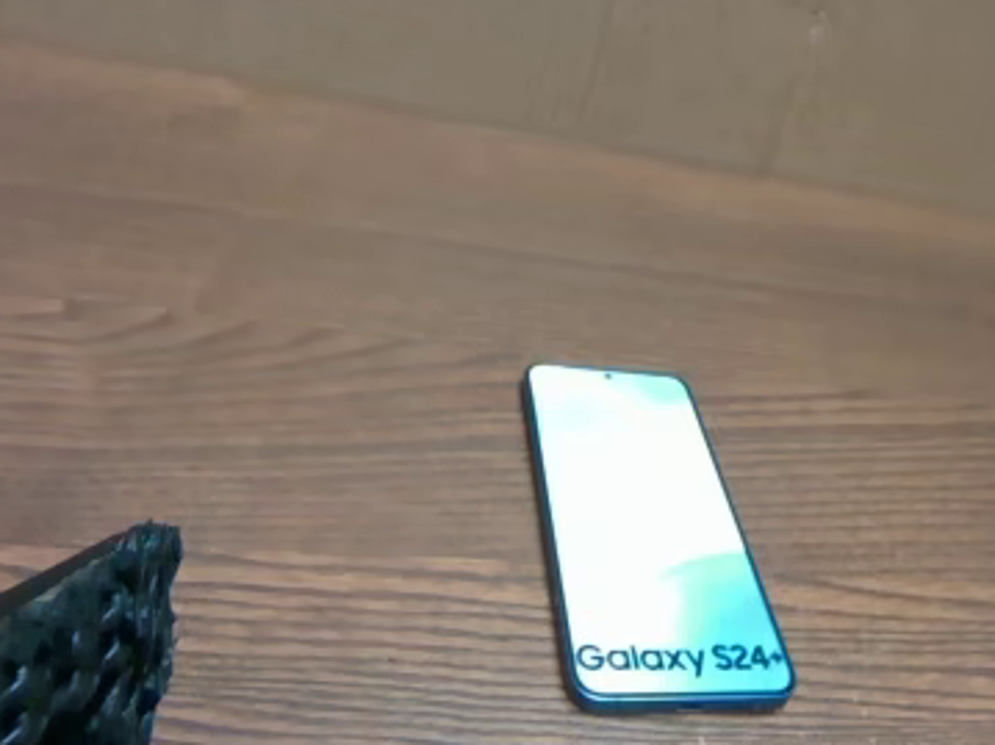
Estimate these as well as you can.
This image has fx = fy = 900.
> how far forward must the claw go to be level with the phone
14.9 cm
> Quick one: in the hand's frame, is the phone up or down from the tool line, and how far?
down by 15.9 cm
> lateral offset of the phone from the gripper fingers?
right by 1.7 cm
